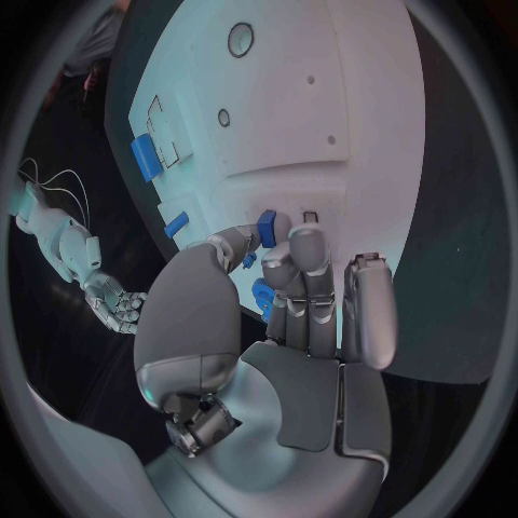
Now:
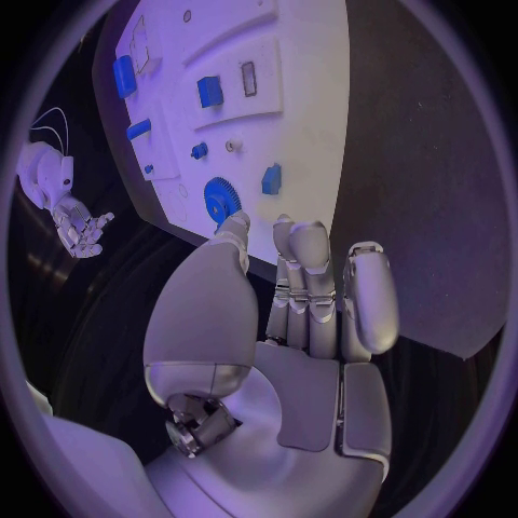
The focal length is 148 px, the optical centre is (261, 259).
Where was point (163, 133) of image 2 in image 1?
[204, 230]
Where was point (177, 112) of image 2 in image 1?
[219, 216]
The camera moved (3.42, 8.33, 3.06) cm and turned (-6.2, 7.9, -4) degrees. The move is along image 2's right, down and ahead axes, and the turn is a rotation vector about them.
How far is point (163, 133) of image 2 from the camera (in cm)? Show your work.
Same point in image 1: (204, 230)
Lens distortion: too large to triangulate
Estimated depth ≈ 15.5 cm
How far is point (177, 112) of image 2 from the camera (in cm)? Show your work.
Same point in image 1: (219, 216)
Lens distortion: too large to triangulate
Estimated depth ≈ 13.5 cm
